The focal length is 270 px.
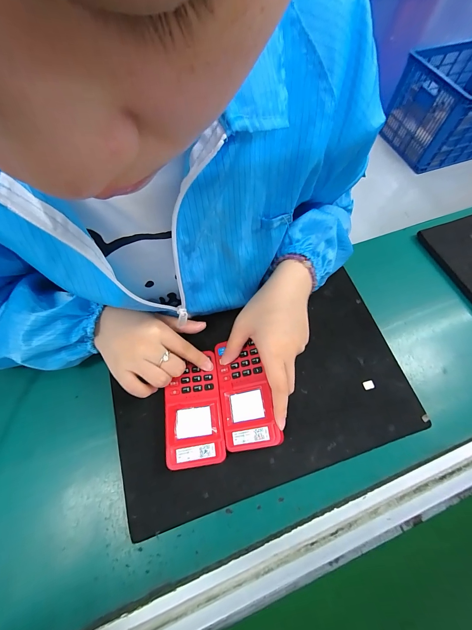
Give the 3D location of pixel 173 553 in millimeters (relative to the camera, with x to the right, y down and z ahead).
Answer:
(-63, 238, 268)

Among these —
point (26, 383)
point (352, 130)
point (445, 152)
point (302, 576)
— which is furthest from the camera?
point (445, 152)

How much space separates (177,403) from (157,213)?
0.199 m

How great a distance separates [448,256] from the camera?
41.3 centimetres

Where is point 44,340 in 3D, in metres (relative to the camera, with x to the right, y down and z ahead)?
(-0.194, 0.026, 0.273)

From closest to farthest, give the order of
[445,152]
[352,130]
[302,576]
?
[352,130] < [302,576] < [445,152]

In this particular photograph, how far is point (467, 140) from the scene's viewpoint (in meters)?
1.598

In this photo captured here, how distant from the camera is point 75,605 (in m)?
0.252

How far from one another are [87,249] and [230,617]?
1.149 ft

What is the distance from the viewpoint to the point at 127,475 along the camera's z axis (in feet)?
0.935

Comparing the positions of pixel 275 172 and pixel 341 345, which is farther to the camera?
pixel 341 345

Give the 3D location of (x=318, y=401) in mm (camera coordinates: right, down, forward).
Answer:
(99, 104, 325)

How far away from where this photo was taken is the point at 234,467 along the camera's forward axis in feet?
0.972

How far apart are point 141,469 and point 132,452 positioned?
0.021m

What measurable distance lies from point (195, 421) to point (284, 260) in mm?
204

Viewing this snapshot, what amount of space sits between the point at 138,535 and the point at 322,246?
0.357 meters

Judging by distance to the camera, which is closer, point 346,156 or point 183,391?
point 346,156

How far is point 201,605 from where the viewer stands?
0.835ft

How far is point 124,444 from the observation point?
0.299m

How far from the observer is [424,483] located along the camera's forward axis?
11.72 inches

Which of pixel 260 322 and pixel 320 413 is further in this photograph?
pixel 320 413

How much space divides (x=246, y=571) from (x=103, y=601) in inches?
5.42

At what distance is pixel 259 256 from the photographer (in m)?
0.306
